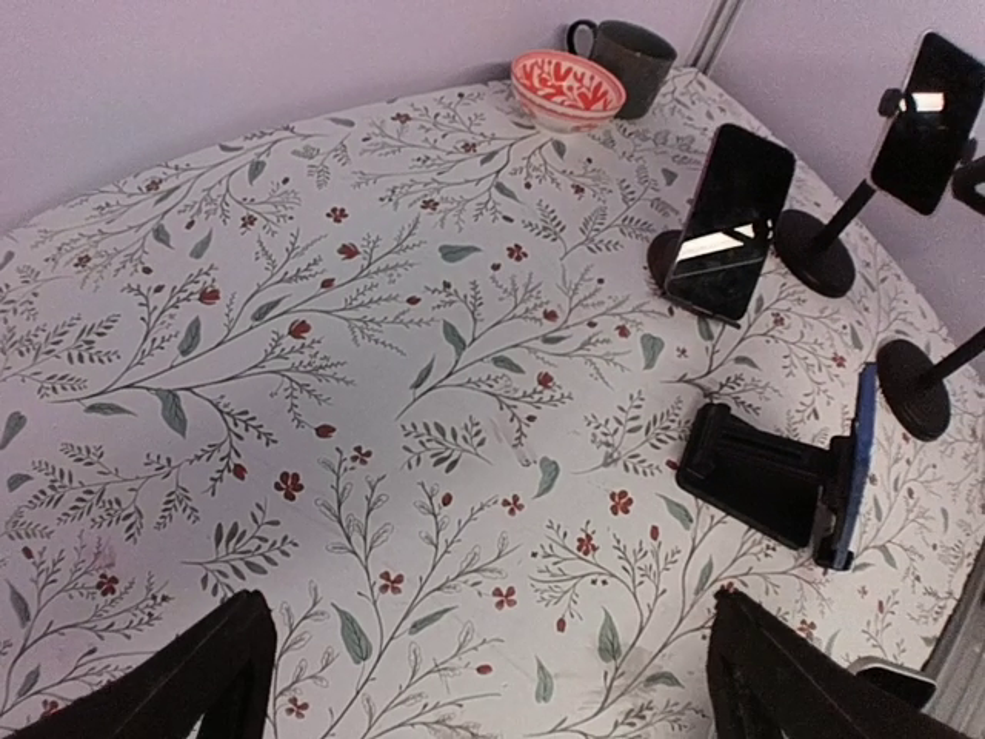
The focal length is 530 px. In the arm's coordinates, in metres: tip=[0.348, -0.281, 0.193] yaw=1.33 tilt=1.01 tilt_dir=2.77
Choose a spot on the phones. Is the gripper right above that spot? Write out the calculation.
Phones: at (856, 478)
Where the gripper would land: (419, 641)
Offset right in the picture ≈ 0.212 m
Offset up in the picture ≈ 0.060 m
Picture right, in the arm's axes = (cos(yaw), sin(yaw)) = (cos(1.33), sin(1.33)) = (0.238, 0.971)
Picture up, in the arm's axes = (-sin(yaw), cos(yaw)) = (-0.971, 0.238)
Move = offset right * picture right + offset up * picture up = 0.212 * (0.238, 0.971) + 0.060 * (-0.971, 0.238) = (-0.008, 0.220) m
Target = tip + move = (0.348, -0.281) + (-0.008, 0.220) = (0.340, -0.061) m
Distance to move = sqrt((-0.008)^2 + 0.220^2) = 0.220 m
Lined up (within 0.02 m)? 0.220 >= 0.02, so no
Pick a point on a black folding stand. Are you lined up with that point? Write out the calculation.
Black folding stand: at (750, 474)
Where the gripper would land: (419, 641)
Offset right in the picture ≈ 0.218 m
Offset up in the picture ≈ 0.099 m
Picture right, in the arm's axes = (cos(yaw), sin(yaw)) = (cos(1.33), sin(1.33)) = (0.238, 0.971)
Picture up, in the arm's axes = (-sin(yaw), cos(yaw)) = (-0.971, 0.238)
Move = offset right * picture right + offset up * picture up = 0.218 * (0.238, 0.971) + 0.099 * (-0.971, 0.238) = (-0.044, 0.235) m
Target = tip + move = (0.348, -0.281) + (-0.044, 0.235) = (0.304, -0.046) m
Distance to move = sqrt((-0.044)^2 + 0.235^2) = 0.239 m
Lined up (within 0.02 m)? 0.239 >= 0.02, so no
